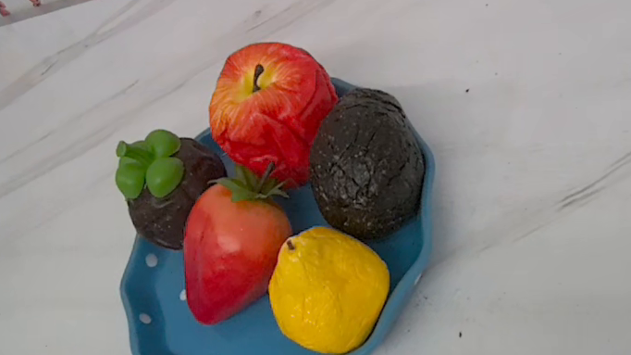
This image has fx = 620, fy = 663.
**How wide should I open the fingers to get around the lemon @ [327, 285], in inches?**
That'd be about 2.0 in.

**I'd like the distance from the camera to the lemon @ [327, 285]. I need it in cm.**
The depth is 28.0 cm.

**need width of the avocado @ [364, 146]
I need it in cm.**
My estimate is 5.7 cm.

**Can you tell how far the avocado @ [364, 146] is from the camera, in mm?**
The avocado @ [364, 146] sits about 296 mm away.

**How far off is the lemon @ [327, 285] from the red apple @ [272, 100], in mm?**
Somewhere around 103 mm.

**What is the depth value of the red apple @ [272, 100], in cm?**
Roughly 32.6 cm from the viewpoint.

